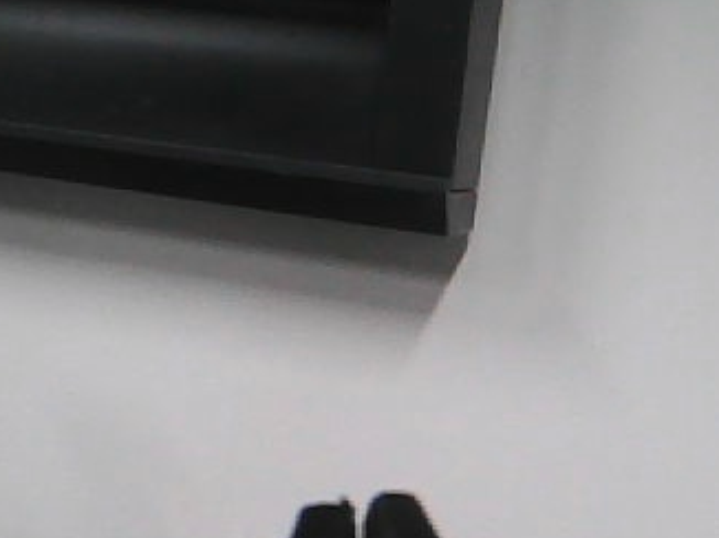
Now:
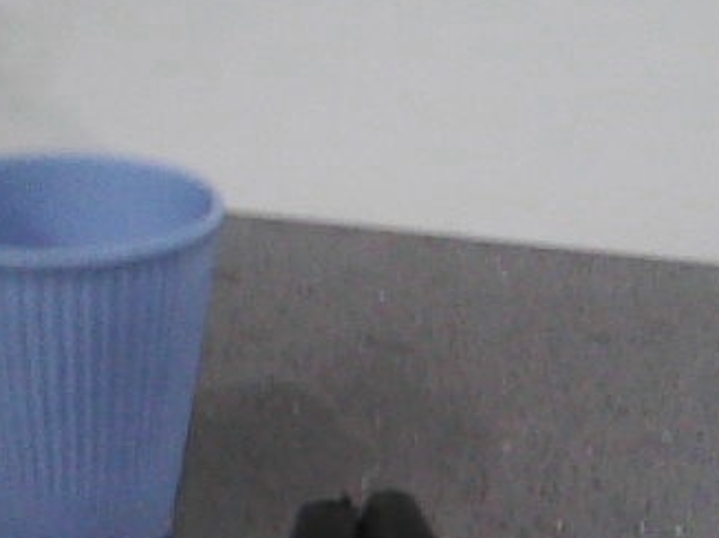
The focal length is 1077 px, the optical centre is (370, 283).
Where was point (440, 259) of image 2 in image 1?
out of view
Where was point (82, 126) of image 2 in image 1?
out of view
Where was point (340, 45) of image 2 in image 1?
out of view
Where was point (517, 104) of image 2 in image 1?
out of view
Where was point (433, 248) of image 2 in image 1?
out of view
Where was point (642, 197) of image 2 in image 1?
out of view
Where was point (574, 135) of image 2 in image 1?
out of view
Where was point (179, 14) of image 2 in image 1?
out of view
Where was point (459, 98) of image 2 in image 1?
out of view
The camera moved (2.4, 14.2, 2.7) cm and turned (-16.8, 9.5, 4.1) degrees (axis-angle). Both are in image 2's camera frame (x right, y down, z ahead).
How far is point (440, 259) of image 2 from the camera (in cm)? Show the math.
Match in image 1: out of view, so can't triangulate
Depth by eye ≈ 54.5 cm
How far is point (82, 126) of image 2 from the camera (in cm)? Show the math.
Match in image 1: out of view, so can't triangulate
Depth by eye ≈ 57.2 cm
